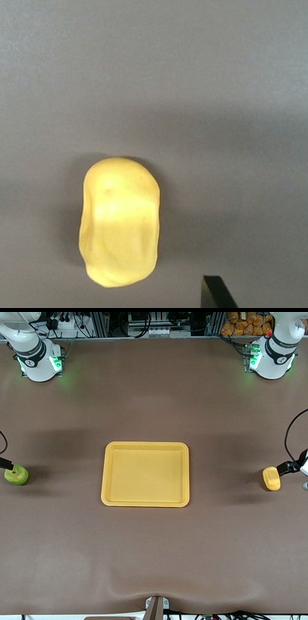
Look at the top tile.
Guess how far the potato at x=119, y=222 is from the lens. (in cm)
About 23.6 centimetres.
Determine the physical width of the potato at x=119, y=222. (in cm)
About 5.1 centimetres.
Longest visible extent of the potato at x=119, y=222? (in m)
About 0.085 metres.
